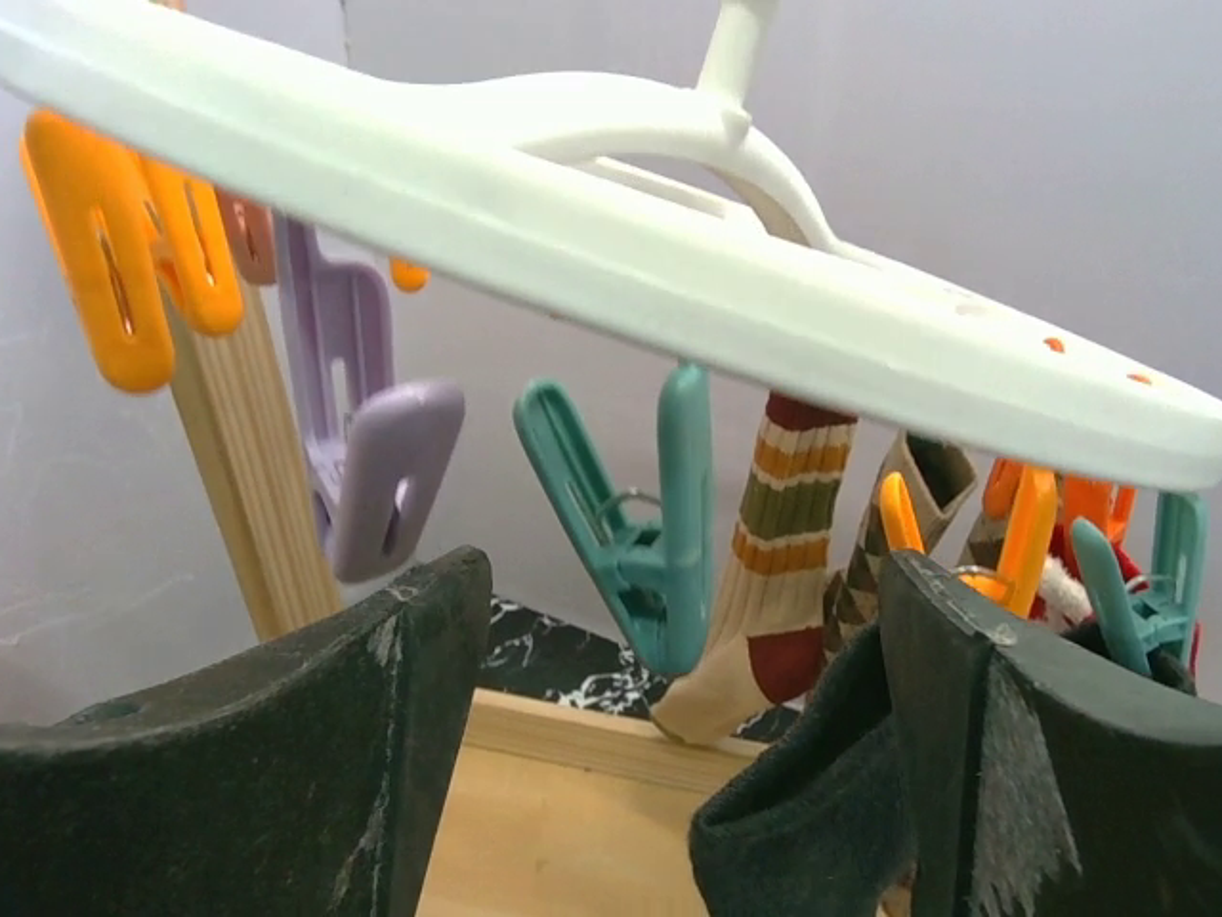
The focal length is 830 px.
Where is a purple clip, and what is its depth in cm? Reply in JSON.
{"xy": [380, 428], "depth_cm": 11.1}
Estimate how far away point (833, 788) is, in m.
0.173
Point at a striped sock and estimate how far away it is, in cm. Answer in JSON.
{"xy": [758, 669], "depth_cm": 48.3}
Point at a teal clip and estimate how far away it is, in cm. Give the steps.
Position in the image: (1146, 619)
Opposite edges: (1093, 603), (1201, 571)
Apparent span = √((1201 - 1093)² + (603 - 571)²) = 113 px
Real span ≈ 2.9 cm
Distance = focal length × real span / apparent span = 830 × 2.9 / 113 = 21.3 cm
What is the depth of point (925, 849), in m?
0.117
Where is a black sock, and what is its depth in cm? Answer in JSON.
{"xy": [802, 830], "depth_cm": 17.6}
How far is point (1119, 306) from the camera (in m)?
0.494
